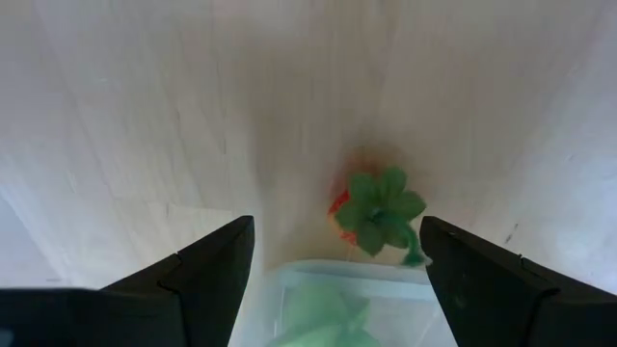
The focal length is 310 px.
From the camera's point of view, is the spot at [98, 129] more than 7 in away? Nope.
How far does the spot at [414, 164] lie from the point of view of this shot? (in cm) 10.5 cm.
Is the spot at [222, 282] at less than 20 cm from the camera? Yep.
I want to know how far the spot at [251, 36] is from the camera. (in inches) 3.3 in.
